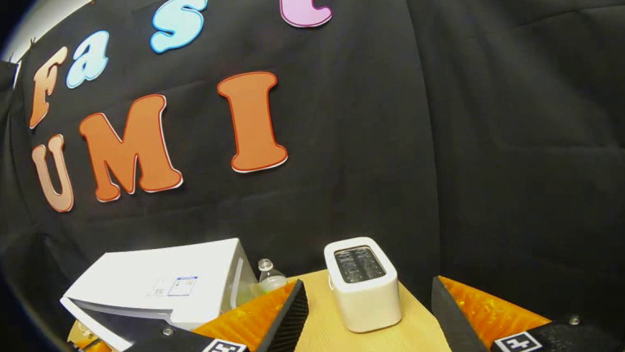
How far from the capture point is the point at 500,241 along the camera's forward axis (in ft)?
2.02

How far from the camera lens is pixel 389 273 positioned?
442 mm

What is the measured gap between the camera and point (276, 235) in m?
0.79

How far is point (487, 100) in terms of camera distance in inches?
22.92

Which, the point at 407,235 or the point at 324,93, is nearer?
the point at 324,93

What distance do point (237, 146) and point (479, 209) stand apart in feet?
2.51

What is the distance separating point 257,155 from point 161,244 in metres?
0.46

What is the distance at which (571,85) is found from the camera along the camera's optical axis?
33.3cm

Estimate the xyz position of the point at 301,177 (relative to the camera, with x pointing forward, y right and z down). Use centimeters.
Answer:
(77.6, -3.3, 0.4)

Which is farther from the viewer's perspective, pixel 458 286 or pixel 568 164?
pixel 568 164

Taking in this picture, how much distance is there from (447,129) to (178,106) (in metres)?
0.84

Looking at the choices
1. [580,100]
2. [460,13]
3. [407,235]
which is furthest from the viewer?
[407,235]

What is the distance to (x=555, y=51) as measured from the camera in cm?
33.9

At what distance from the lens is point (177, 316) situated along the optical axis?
29.1cm

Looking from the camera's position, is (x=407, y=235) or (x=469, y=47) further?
(x=407, y=235)

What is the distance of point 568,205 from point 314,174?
720mm

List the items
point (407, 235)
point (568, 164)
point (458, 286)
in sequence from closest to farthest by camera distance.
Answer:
point (458, 286)
point (568, 164)
point (407, 235)

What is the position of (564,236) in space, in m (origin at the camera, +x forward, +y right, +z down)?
(0.405, 0.618, 0.190)

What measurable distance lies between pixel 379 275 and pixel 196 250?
384 millimetres

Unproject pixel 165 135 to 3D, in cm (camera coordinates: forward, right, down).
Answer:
(67.1, -43.7, -12.6)

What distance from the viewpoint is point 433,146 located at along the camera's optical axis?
836mm

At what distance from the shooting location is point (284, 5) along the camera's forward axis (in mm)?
659

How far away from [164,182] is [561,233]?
43.80 inches
